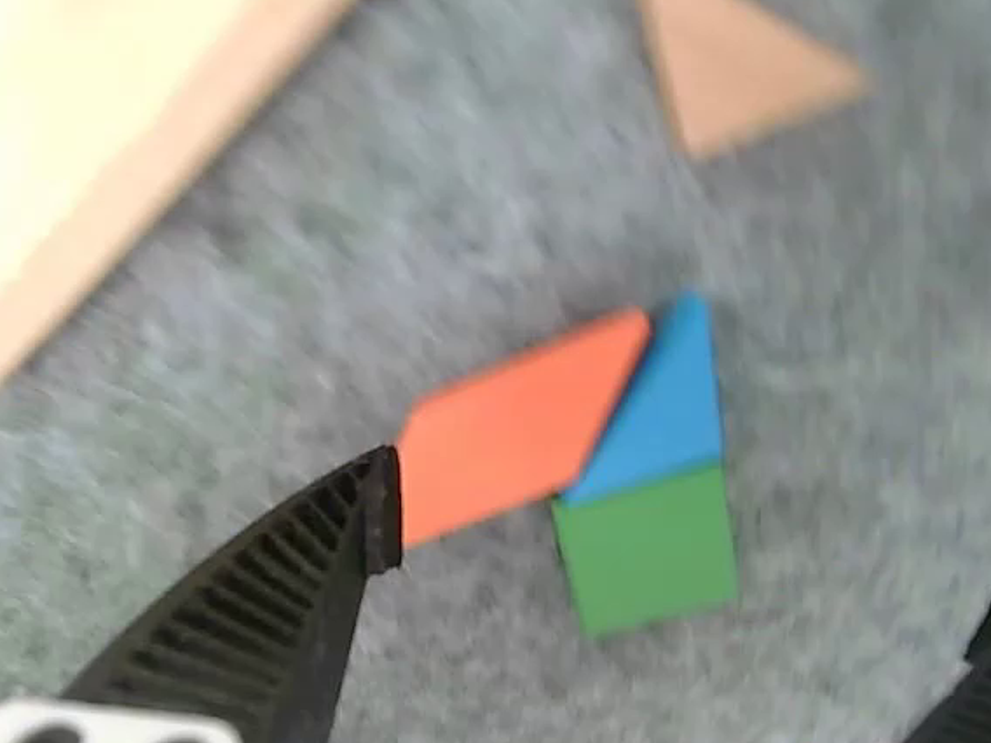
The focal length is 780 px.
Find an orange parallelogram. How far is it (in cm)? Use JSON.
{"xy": [519, 426], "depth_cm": 15.5}
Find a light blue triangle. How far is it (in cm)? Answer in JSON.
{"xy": [667, 408], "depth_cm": 15.5}
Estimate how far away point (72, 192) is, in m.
0.139
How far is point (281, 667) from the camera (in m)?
0.084
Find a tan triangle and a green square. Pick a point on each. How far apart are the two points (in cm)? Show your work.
Tan triangle: pixel (728, 60), depth ≈ 13.3 cm
Green square: pixel (648, 546), depth ≈ 16.6 cm
Offset in the image plane ≈ 9.1 cm
Depth offset = 16.6 - 13.3 = 3.3 cm
Distance = √(offset in the image plane² + depth offset²) = √(9.1² + 3.3²) = 9.7 cm
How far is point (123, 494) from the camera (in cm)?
16.3
